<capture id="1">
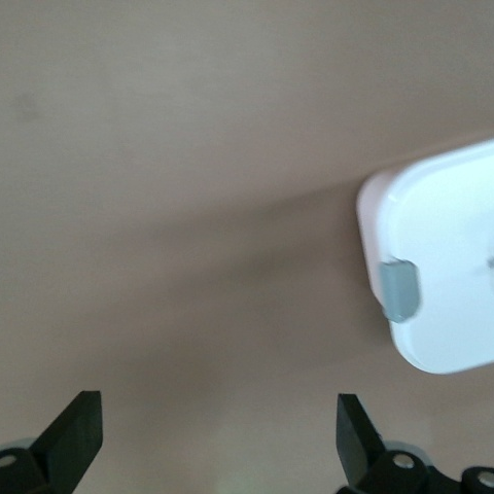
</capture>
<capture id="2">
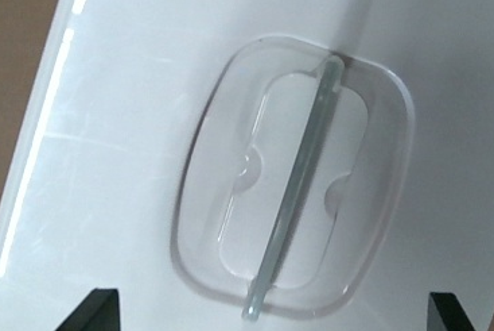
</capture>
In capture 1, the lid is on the right.
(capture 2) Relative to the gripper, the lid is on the left.
